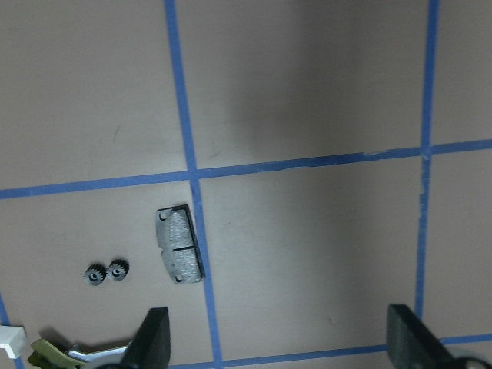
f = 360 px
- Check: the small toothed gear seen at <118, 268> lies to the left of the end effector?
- yes
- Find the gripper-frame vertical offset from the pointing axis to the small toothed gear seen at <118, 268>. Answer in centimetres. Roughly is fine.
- down: 6 cm
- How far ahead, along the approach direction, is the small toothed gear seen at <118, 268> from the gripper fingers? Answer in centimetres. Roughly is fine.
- 22 cm
